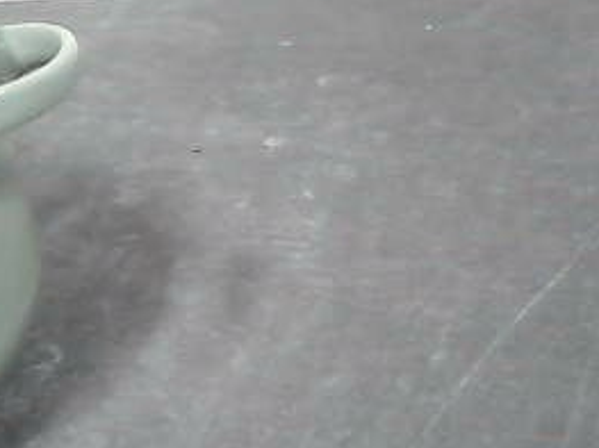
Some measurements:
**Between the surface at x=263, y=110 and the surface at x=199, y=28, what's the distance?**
approximately 0.156 m

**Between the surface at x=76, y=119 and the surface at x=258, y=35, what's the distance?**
approximately 0.155 m

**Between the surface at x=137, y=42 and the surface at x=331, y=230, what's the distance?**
approximately 0.297 m

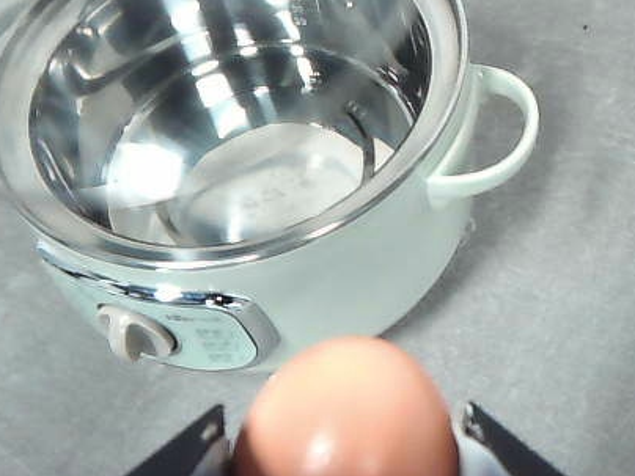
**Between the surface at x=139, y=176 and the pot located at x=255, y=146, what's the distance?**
approximately 0.075 m

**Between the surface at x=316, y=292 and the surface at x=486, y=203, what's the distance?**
approximately 0.172 m

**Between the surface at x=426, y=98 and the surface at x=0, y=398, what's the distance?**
approximately 0.304 m

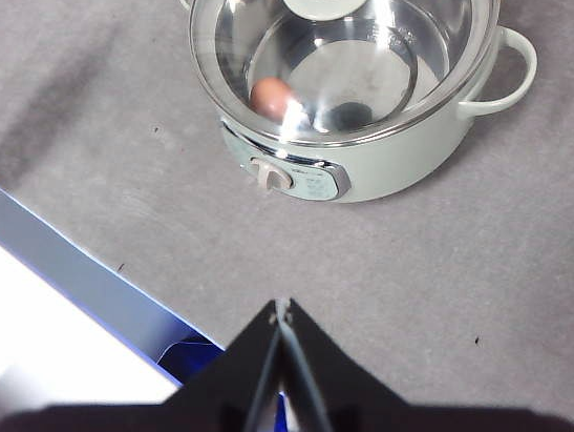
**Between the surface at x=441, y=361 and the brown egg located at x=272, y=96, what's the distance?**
approximately 0.288 m

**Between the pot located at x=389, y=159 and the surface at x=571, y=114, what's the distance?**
approximately 0.215 m

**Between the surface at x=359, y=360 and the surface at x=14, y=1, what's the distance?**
approximately 0.641 m

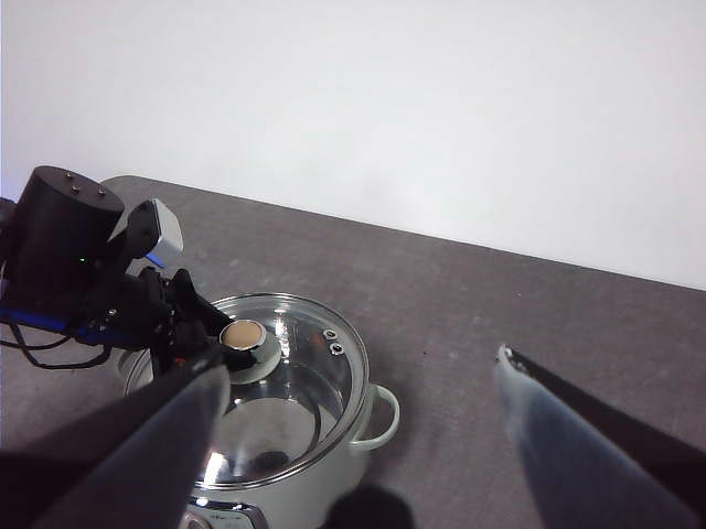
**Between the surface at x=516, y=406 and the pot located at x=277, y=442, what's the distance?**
approximately 0.484 m

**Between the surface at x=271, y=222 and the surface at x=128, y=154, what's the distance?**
approximately 0.378 m

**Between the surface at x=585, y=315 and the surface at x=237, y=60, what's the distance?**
approximately 0.708 m

